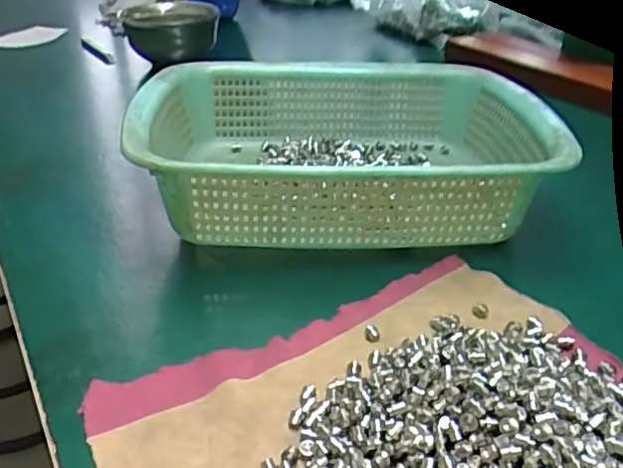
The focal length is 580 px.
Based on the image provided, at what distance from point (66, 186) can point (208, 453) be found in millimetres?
324

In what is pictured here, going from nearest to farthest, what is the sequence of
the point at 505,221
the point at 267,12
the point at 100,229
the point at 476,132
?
the point at 505,221
the point at 100,229
the point at 476,132
the point at 267,12

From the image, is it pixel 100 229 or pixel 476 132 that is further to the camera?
pixel 476 132

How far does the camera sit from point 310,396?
292 mm

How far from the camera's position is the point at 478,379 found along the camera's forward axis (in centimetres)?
27.1

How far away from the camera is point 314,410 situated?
0.935ft

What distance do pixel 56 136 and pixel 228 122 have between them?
30.0 centimetres

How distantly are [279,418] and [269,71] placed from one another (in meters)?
0.314

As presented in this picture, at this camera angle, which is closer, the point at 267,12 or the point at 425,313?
the point at 425,313

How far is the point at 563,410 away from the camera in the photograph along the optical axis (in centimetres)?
25.1

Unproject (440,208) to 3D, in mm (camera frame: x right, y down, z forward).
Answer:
(81, -16, 368)

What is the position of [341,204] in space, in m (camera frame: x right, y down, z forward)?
(0.019, -0.019, 0.368)

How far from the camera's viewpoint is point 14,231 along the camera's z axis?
0.443 meters

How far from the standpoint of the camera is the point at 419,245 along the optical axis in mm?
399

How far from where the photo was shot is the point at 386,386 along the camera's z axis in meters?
0.285

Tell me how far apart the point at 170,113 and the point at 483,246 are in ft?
0.874

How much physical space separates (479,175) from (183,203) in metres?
0.181

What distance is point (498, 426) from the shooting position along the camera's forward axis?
254mm

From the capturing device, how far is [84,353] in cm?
32.7

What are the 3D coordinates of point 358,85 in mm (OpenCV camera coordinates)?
(41, -129, 505)

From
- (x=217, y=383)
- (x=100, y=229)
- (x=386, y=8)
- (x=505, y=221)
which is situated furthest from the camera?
(x=386, y=8)

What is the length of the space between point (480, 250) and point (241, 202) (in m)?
0.173

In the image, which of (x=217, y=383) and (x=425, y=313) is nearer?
(x=217, y=383)
